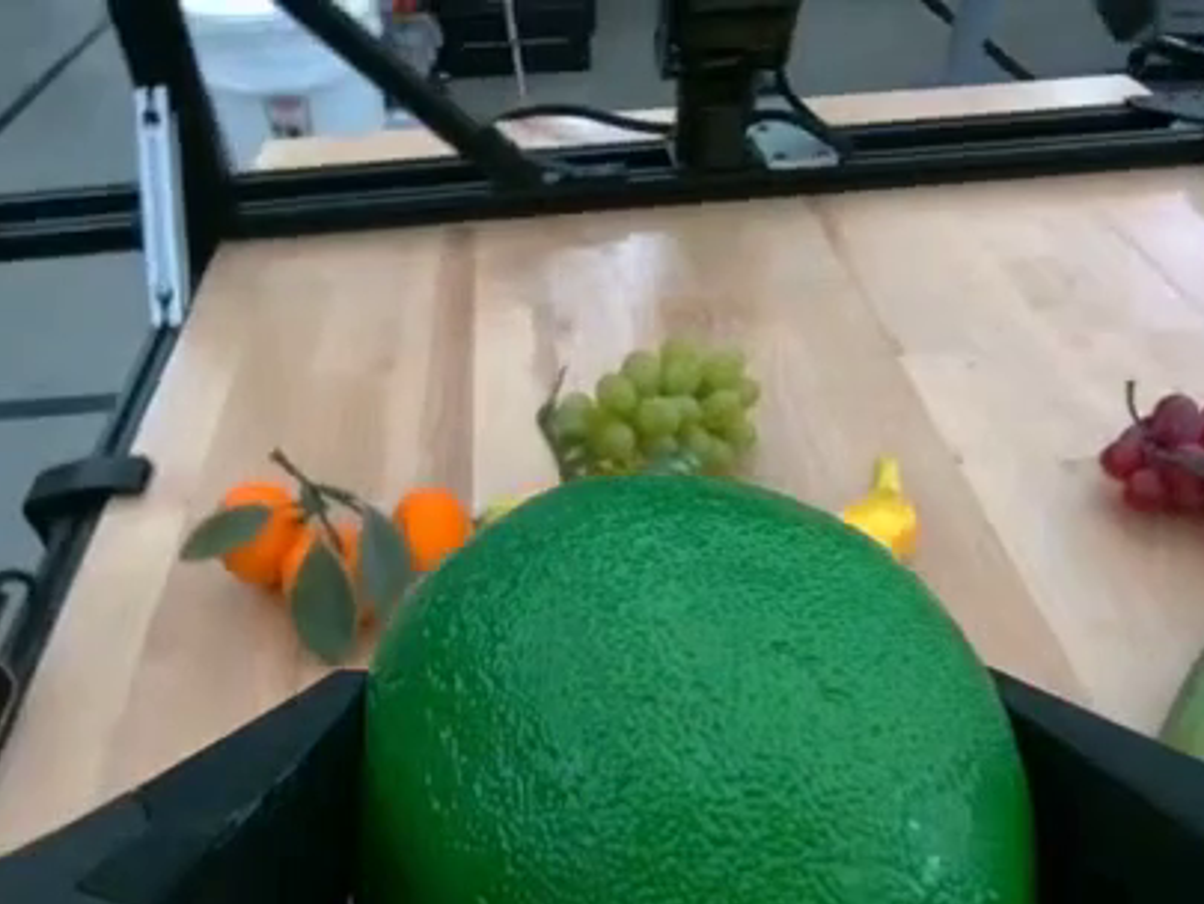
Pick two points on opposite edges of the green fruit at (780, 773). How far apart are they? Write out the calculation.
True size ≈ 5.7 cm
Opposite edges: (364, 773), (1021, 773)
Apparent size = 1021 - 364 = 657 px
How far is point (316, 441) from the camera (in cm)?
50.1
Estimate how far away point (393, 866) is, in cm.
8.0
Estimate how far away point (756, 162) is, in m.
0.667
